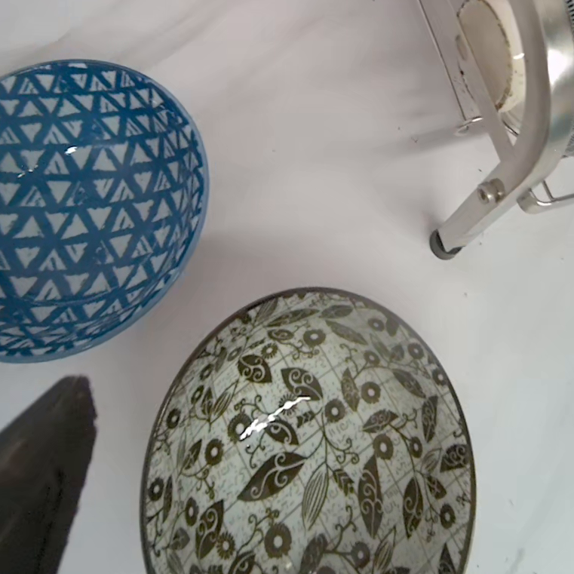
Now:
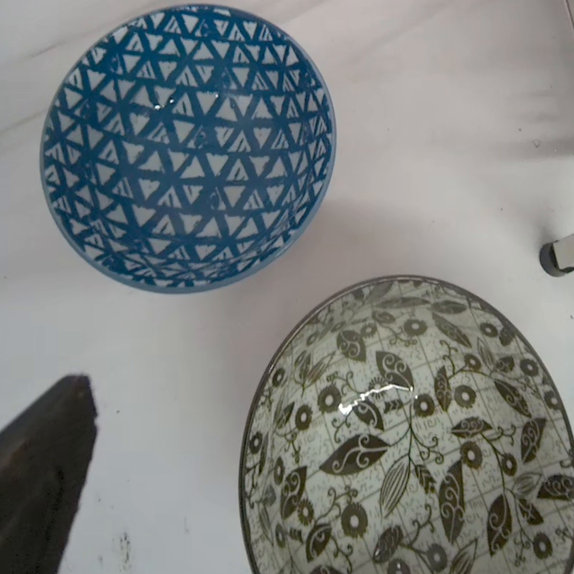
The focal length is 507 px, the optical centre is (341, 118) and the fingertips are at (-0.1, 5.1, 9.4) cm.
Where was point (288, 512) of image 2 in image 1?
[206, 550]
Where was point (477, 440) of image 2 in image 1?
[387, 431]
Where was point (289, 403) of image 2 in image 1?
[195, 441]
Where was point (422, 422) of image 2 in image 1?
[335, 426]
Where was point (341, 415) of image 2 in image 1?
[254, 440]
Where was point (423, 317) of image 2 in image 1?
[319, 326]
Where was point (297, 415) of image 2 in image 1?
[207, 451]
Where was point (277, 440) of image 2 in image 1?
[185, 481]
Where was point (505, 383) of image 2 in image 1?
[401, 371]
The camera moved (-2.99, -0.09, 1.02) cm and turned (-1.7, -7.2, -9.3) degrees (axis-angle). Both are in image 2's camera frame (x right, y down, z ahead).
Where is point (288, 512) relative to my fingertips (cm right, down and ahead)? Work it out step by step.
In image 1: (206, 550)
Lens distortion: small
With the camera's turn undone = (206, 550) rotated by (1.7, 7.2, 9.3) degrees = (212, 491)
Shift in x = 212 - 288 = -76 px
Pixels from centre = 212 - 341 = -129 px
Depth = (focal length * move right - pixels from centre * move ahead) / shift = (507 * (-2.99) - (-129) * 1.02) / (-76) = (-1515.93 - (-131.58)) / (-76) = -1384.35 / (-76) = 18.2 cm
Right of the camera: about -1.9 cm
Down from the camera: about 13.2 cm
Offset = (right, down, depth) - fingertips = (-1.9, 13.2, 18.2) - (-0.1, 5.1, 9.4) = (-1.8, 8.1, 8.8) cm
If I closed now, would that point be between the fingertips? no
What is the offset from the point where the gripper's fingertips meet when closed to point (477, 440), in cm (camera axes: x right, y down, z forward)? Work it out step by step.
In image 1: (387, 431)
Lens distortion: small
With the camera's turn undone = (387, 431) rotated by (1.7, 7.2, 9.3) degrees = (400, 423)
Shift in x = 400 - 477 = -77 px
Pixels from centre = 400 - 341 = 59 px
Depth = (focal length * move right - pixels from centre * move ahead) / shift = (507 * (-2.99) - 59 * 1.02) / (-77) = (-1515.93 - 60.18) / (-77) = -1576.11 / (-77) = 20.5 cm
Right of the camera: about 5.5 cm
Down from the camera: about 12.2 cm
Offset = (right, down, depth) - fingertips = (5.5, 12.2, 20.5) - (-0.1, 5.1, 9.4) = (5.6, 7.1, 11.1) cm
If I closed now, would that point be between the fingertips? no
